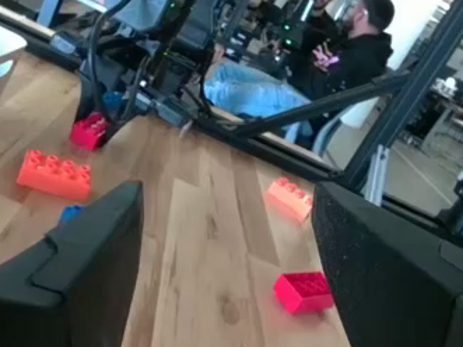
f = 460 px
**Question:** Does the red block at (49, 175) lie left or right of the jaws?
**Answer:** left

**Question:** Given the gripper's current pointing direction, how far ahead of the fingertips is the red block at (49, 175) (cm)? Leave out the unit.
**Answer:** 27.5

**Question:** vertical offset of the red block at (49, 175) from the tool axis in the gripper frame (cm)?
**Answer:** down by 12.8

